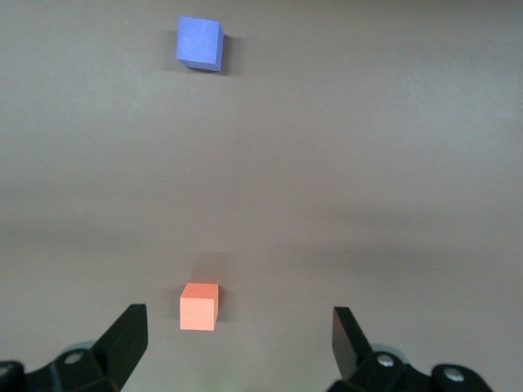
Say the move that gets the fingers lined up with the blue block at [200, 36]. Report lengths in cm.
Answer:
left by 8 cm and up by 26 cm
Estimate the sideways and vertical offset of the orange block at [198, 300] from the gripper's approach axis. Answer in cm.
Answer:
left by 10 cm and down by 17 cm
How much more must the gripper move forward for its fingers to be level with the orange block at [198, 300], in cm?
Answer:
38 cm
